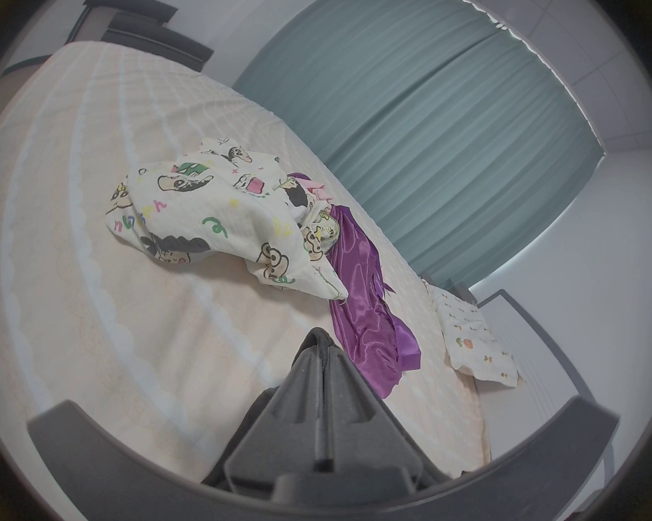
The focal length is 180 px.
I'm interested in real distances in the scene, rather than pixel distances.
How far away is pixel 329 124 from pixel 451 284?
1672 millimetres

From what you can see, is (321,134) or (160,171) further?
(321,134)

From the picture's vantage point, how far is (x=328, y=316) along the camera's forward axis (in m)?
0.255

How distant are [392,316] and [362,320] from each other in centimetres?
7.7

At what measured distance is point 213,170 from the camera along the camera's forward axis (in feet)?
0.540

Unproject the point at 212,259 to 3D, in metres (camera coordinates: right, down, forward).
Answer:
(-0.117, -0.001, 0.171)

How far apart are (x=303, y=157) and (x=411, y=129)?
1001 mm

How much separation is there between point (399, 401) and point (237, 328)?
0.916 ft

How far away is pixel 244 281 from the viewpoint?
0.621 ft

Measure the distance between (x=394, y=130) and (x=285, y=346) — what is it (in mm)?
1606

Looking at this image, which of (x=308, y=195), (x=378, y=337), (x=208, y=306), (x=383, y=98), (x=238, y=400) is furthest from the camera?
(x=383, y=98)

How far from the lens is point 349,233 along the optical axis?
0.343 metres

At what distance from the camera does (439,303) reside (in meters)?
0.887

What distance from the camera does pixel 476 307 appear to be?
0.998 metres

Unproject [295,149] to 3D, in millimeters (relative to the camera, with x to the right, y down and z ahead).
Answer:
(-145, -537, 799)

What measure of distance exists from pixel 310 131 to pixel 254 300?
158.5 cm

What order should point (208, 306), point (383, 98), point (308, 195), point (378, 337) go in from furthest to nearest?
1. point (383, 98)
2. point (308, 195)
3. point (378, 337)
4. point (208, 306)

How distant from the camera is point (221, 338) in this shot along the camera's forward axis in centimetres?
13.6

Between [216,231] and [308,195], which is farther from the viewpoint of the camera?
[308,195]

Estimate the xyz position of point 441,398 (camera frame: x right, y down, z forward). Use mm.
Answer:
(294, 351, 351)

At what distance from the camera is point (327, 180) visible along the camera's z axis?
2.790 feet

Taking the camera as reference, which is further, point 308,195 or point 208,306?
point 308,195

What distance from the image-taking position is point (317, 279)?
7.29 inches
